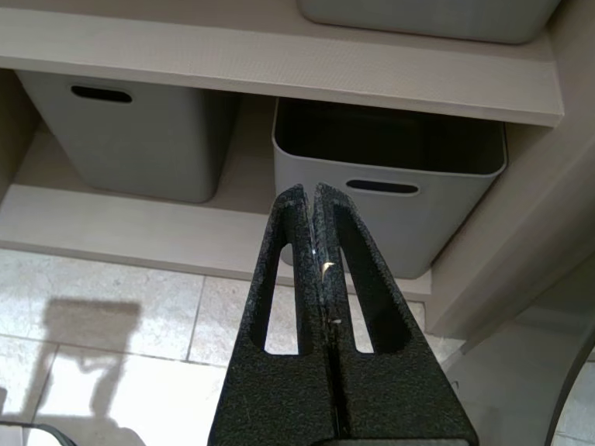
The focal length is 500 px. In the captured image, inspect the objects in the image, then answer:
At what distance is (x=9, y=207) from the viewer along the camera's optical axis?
0.816m

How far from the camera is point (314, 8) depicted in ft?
1.530

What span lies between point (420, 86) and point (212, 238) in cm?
46.2

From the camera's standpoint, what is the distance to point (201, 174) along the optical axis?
2.513ft

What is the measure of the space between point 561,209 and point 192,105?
427 millimetres

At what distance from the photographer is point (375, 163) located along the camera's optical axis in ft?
2.452

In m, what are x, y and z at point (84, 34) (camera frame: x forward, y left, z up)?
(0.468, 0.205, 0.181)

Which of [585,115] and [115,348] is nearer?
[585,115]

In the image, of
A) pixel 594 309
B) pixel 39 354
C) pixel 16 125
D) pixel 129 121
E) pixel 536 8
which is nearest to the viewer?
pixel 594 309

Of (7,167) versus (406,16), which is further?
(7,167)

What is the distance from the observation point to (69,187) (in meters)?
0.840

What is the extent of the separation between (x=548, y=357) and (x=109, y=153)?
24.19 inches

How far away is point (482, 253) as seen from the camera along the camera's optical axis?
605 mm

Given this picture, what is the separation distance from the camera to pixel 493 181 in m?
0.581

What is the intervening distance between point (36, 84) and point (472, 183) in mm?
542

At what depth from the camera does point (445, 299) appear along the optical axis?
28.41 inches

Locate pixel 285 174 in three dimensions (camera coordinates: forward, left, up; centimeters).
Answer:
(58.4, 1.5, 5.7)

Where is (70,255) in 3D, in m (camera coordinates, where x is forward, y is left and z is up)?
(0.817, 0.377, -0.053)

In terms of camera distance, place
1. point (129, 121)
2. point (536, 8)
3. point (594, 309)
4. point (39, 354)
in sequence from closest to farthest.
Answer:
point (594, 309)
point (536, 8)
point (129, 121)
point (39, 354)

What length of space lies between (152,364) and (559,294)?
56.1 centimetres

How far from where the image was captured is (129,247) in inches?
31.53

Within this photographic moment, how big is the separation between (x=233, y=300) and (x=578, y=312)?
523 mm

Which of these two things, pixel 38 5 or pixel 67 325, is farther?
pixel 67 325
